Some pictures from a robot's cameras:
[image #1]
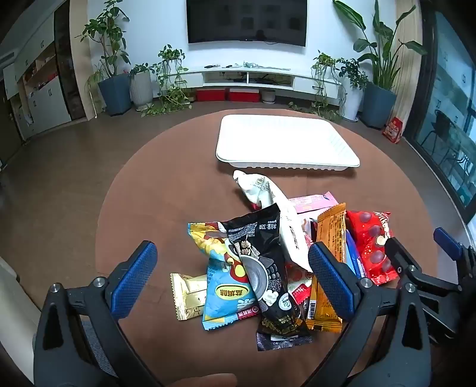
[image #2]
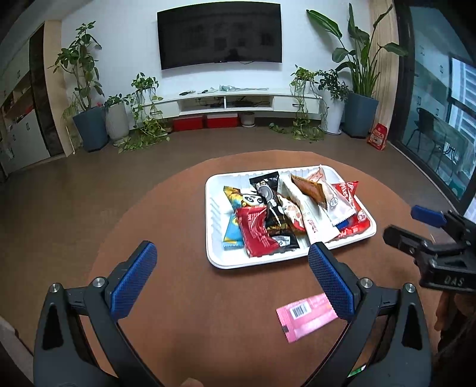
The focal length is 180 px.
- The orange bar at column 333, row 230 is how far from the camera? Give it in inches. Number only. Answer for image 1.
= 7.1
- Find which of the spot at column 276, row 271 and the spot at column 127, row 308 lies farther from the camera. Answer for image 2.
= spot at column 276, row 271
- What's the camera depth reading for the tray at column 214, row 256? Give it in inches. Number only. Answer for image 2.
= 8.6
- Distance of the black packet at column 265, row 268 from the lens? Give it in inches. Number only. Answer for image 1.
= 5.9
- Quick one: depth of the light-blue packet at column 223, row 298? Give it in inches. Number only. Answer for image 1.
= 5.9
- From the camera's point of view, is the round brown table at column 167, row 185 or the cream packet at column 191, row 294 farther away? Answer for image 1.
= round brown table
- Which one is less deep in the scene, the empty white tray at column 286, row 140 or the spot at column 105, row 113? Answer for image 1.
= empty white tray at column 286, row 140
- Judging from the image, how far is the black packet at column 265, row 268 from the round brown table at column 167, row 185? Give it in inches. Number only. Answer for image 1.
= 9.3
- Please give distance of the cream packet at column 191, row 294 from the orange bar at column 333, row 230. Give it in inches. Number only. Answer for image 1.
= 7.0
